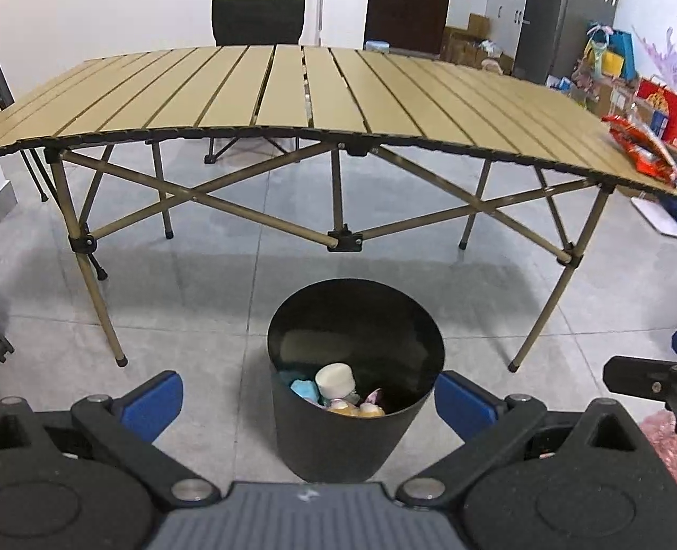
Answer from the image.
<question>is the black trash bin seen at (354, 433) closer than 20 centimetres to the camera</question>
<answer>No</answer>
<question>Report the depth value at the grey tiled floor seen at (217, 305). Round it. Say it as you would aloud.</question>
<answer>Eighty-five centimetres</answer>
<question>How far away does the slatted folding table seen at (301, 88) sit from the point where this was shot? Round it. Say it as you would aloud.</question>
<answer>Fifty centimetres</answer>
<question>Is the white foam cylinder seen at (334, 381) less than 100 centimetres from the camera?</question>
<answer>Yes</answer>
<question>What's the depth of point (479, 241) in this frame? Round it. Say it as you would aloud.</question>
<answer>One hundred fifteen centimetres</answer>
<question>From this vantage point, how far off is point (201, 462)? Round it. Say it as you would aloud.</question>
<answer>Fifty-eight centimetres</answer>
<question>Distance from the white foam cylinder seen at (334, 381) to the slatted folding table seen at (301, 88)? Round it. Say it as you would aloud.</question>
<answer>Forty-five centimetres</answer>
